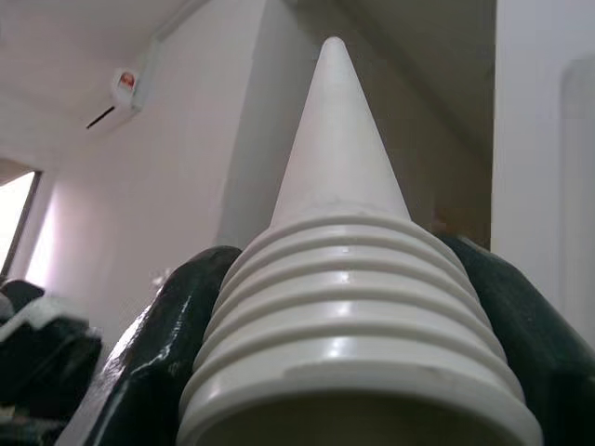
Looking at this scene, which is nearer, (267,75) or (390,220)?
(390,220)

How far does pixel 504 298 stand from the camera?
0.213 feet

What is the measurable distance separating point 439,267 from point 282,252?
0.026 m

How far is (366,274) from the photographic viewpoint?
0.056 m

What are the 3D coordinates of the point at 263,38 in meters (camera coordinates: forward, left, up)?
(0.859, 0.078, 0.413)

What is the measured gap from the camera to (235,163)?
819 millimetres

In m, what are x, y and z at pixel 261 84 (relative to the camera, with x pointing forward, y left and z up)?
(0.853, 0.081, 0.306)

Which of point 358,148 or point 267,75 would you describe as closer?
point 358,148

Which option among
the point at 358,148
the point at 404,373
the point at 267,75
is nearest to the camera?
the point at 404,373

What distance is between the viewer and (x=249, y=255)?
0.222 ft

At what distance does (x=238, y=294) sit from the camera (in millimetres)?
59

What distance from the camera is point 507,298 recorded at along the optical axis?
2.55 inches

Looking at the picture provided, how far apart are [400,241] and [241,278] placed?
0.027 meters

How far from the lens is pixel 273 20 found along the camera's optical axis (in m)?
0.867

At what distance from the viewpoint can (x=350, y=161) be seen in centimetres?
7.8

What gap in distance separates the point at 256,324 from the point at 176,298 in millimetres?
19

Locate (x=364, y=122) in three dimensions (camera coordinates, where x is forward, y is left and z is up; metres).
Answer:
(0.092, -0.016, 0.024)

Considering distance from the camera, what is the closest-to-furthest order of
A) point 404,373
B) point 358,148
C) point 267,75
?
point 404,373 < point 358,148 < point 267,75

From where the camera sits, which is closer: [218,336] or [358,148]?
[218,336]

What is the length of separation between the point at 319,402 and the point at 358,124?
0.201ft

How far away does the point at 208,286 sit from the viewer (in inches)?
2.77

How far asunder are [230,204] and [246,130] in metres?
0.172
